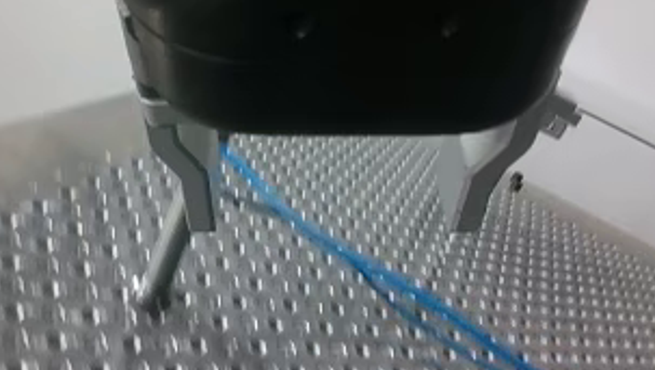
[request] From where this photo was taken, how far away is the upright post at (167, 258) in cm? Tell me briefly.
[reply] About 26.7 cm from the camera.
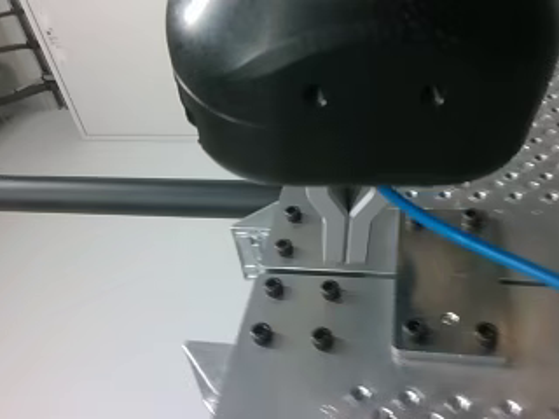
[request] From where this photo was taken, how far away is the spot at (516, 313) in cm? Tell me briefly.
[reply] About 24.4 cm from the camera.
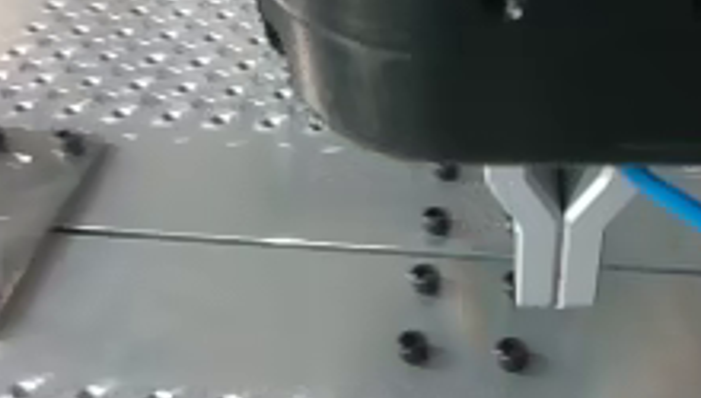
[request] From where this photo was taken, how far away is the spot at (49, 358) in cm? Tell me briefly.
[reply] About 30.7 cm from the camera.
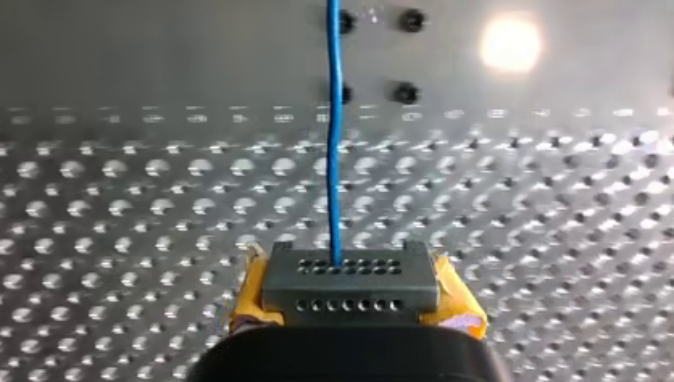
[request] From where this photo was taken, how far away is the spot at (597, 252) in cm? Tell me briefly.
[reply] About 25.6 cm from the camera.
